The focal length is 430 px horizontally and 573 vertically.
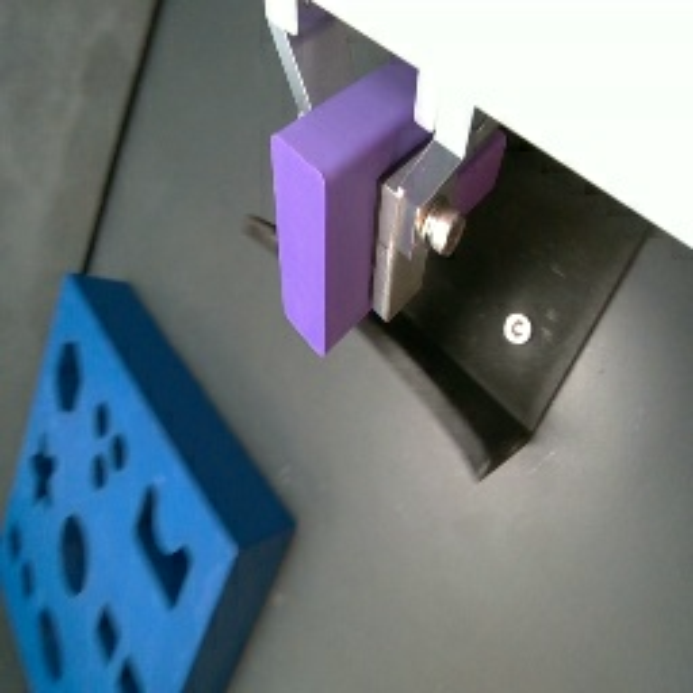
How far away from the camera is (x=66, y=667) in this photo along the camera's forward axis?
0.304 meters

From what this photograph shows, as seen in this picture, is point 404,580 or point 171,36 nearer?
point 404,580

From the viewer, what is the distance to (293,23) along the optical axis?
0.375ft

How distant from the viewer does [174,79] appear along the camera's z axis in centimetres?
33.5

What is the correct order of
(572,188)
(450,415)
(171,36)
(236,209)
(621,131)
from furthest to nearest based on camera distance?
(171,36) > (236,209) > (572,188) > (450,415) > (621,131)

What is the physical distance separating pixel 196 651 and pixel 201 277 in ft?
0.599

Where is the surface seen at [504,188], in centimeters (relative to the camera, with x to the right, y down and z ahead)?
(7.4, -5.3, 18.6)

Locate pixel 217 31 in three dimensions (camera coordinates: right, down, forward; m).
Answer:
(-0.088, -0.175, 0.308)

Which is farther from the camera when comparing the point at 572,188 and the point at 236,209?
the point at 236,209

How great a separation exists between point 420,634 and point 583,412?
111 millimetres

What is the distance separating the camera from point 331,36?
12.5cm

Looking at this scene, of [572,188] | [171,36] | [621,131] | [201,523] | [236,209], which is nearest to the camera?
[621,131]

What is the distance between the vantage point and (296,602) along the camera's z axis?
0.828 feet

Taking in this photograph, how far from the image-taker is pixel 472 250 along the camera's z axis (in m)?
0.193

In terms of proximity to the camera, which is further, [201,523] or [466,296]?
[201,523]

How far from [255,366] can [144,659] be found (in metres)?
0.147

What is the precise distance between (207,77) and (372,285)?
9.57 inches

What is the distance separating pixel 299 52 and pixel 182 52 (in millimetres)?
263

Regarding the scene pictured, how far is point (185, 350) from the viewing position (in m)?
0.317

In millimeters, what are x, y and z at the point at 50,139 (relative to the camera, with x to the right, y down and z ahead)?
(-246, -134, 357)

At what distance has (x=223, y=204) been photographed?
0.979ft

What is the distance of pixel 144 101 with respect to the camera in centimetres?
35.8

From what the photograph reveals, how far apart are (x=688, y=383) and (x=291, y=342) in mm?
191
